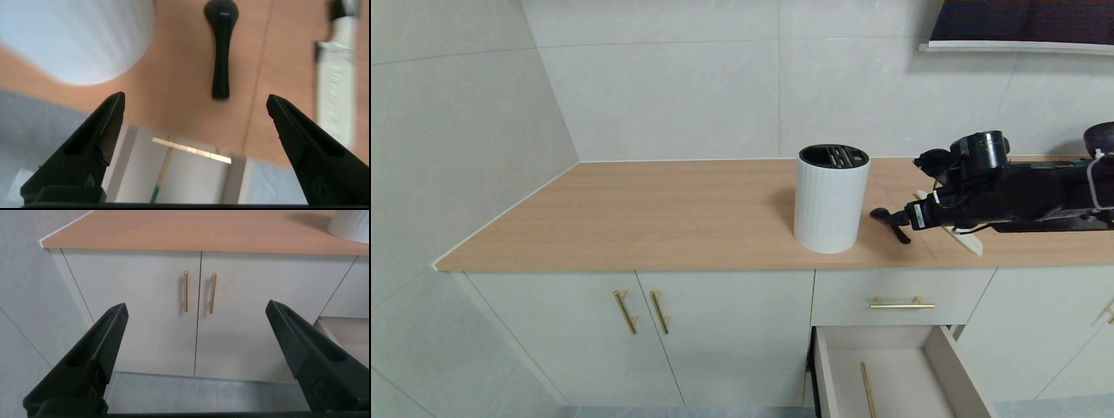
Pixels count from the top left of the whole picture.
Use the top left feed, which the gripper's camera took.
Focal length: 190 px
The range from the camera to the white knife at (338, 75) is 10 in.
The range from the camera to the black spoon at (221, 52) is 10 in.
The range from the camera to pixel (282, 61) is 11 in.
The range from the camera to pixel (192, 131) is 9 in.
The range from the camera to pixel (174, 157) is 24 in.
The range from the camera to pixel (240, 61) is 10 in.
